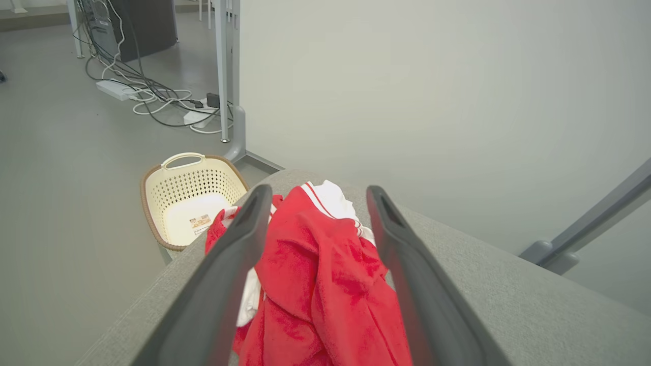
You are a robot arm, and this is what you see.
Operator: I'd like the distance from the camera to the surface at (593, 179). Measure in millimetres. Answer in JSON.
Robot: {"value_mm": 496}
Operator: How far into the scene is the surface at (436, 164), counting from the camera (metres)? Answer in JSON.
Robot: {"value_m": 0.636}
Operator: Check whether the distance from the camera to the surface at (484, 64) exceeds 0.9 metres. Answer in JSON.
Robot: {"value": false}
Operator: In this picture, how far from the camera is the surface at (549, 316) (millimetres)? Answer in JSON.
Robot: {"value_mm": 319}
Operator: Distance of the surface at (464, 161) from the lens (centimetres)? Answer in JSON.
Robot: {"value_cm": 60.1}
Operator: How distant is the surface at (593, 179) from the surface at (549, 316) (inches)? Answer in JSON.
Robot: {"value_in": 14.3}
